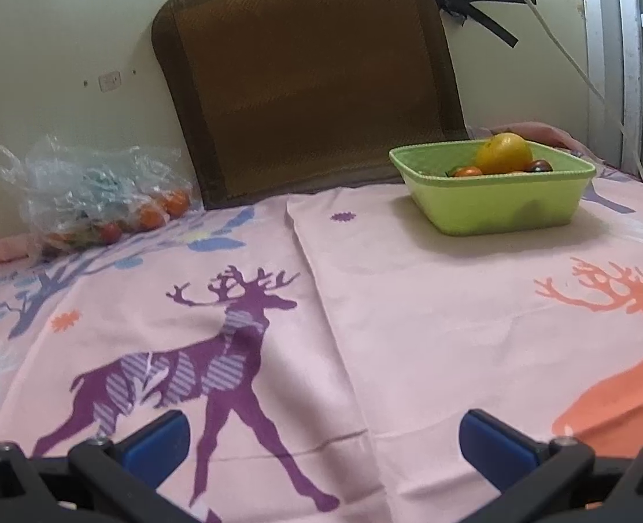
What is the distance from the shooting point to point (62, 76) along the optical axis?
1.628ft

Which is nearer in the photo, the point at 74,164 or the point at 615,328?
the point at 615,328

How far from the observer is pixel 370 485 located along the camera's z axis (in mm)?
149

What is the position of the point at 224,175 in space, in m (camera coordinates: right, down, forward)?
(-0.133, -0.121, 0.580)

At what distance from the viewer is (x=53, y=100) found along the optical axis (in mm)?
508

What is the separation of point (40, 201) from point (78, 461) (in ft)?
1.719

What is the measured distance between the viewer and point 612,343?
199 millimetres

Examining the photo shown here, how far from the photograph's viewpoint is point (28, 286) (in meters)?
0.417

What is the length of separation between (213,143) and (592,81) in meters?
0.615

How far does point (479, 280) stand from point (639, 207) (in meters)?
0.248

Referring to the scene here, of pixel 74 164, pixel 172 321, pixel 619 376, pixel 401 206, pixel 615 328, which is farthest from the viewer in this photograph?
pixel 74 164

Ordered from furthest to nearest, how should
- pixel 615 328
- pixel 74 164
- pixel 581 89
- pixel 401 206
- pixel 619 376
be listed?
pixel 581 89
pixel 74 164
pixel 401 206
pixel 615 328
pixel 619 376

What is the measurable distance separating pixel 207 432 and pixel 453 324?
146 mm

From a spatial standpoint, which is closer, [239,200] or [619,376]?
[619,376]

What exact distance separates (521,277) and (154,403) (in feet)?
0.796

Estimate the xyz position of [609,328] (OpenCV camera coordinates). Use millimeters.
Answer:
(168, 35, 209)

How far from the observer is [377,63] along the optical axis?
535mm

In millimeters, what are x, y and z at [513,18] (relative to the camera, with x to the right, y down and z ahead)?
(285, -381, 537)

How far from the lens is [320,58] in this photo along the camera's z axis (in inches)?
20.72

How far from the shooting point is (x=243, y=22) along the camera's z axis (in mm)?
496

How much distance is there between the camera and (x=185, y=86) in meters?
0.527

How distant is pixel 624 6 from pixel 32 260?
0.976m

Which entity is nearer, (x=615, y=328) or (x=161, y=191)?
(x=615, y=328)
